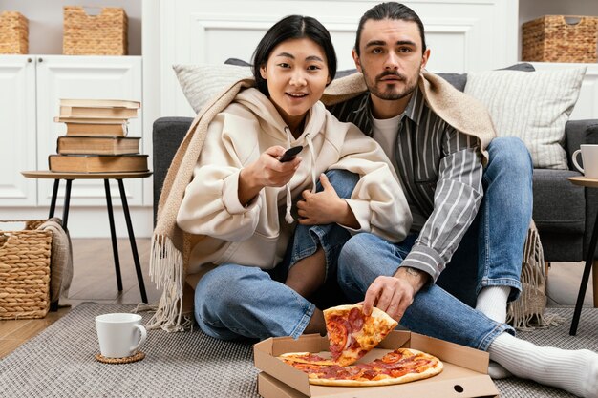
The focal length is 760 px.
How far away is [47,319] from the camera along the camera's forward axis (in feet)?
6.50

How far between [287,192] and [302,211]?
64 millimetres

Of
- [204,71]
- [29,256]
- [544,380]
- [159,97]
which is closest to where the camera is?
[544,380]

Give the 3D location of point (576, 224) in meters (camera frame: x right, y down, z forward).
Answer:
(0.80, 0.07, 2.19)

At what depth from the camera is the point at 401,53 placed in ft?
5.58

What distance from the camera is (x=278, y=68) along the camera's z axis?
1.65 meters

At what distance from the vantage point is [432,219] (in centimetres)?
153

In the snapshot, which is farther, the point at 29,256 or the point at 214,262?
the point at 29,256

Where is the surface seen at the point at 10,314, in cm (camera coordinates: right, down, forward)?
(-75, 30, 198)

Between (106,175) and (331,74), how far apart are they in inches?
29.3

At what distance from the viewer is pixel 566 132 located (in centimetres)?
245

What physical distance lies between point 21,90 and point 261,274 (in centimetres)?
264

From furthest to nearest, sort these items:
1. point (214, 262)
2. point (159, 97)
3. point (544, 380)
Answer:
point (159, 97), point (214, 262), point (544, 380)

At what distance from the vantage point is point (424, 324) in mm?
1440

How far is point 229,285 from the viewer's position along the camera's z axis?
60.7 inches

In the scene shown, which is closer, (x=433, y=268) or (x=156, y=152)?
(x=433, y=268)

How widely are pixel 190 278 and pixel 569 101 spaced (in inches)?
57.3

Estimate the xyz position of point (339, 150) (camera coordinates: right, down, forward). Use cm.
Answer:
(9, -11, 175)

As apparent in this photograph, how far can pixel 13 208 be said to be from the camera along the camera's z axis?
3.85 m

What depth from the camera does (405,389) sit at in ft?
3.76

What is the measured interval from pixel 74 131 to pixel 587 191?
1.52m

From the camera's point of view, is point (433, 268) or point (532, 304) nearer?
point (433, 268)

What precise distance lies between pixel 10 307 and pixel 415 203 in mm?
1078
